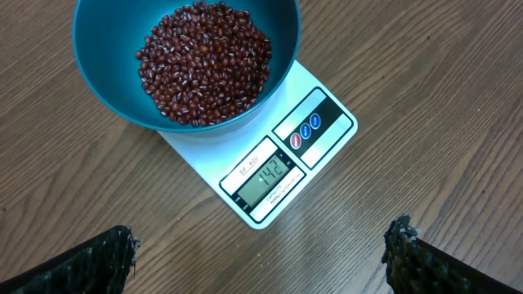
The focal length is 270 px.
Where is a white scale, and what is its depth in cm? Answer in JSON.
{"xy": [258, 156], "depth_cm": 25.9}
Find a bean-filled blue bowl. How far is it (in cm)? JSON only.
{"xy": [113, 23], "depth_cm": 22.5}
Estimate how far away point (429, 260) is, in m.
0.074
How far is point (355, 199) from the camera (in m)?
0.273
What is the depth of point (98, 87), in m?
0.187
